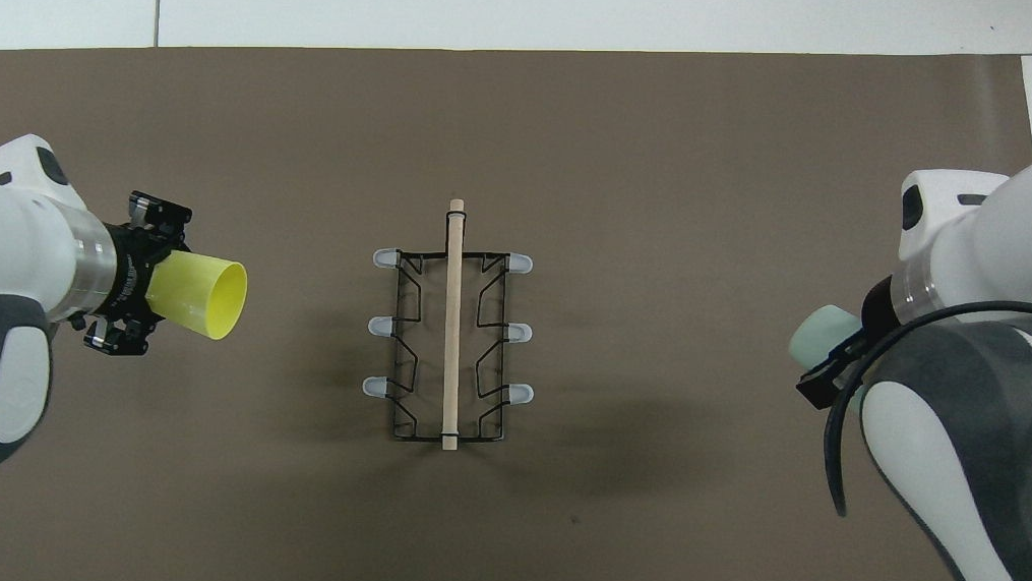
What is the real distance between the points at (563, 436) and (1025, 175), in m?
0.546
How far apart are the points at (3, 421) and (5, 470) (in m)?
0.517
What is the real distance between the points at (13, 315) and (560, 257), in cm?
61.9
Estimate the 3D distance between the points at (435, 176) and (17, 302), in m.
0.562
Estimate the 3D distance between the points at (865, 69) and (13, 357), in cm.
99.9
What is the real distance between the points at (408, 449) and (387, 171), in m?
0.350
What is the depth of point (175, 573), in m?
0.823
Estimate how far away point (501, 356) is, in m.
0.851
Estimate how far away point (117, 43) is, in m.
0.902
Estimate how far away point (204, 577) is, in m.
0.825
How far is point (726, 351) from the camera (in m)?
0.853
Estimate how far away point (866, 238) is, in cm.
87.7
